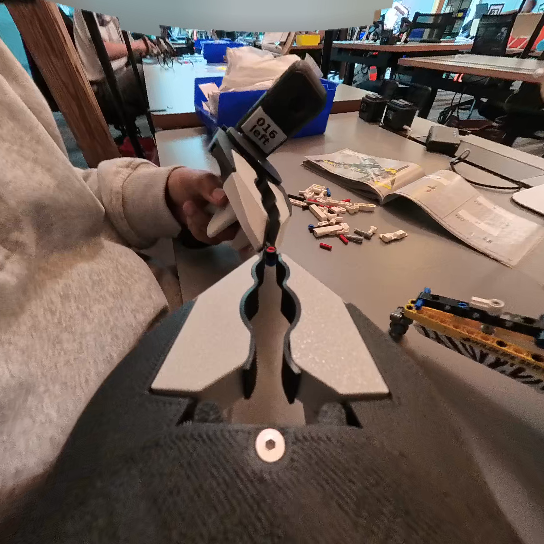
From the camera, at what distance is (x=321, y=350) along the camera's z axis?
75 mm

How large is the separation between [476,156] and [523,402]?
0.55 meters

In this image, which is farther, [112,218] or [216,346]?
[112,218]

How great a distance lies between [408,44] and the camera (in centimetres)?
205.5

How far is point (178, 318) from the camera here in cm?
8.6

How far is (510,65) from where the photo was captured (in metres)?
1.50

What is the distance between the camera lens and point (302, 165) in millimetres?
488

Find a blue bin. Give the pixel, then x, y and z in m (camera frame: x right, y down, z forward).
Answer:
[233,108], at (-0.079, -0.330, 0.501)

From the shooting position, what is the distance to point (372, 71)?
2695 mm

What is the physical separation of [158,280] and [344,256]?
21.9 cm

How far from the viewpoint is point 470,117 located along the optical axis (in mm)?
3049

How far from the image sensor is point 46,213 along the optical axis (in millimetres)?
187

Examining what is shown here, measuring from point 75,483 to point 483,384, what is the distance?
252 millimetres

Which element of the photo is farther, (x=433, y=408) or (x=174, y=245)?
(x=174, y=245)

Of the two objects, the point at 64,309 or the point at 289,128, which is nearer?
the point at 64,309

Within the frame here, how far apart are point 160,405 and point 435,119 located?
4.21 m

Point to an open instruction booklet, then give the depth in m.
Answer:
[437,202], 0.346 m

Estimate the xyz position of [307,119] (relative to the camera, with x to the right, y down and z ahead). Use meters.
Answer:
(0.034, -0.146, 0.238)

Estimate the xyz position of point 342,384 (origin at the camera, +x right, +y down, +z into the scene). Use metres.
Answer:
(0.019, 0.030, 0.065)
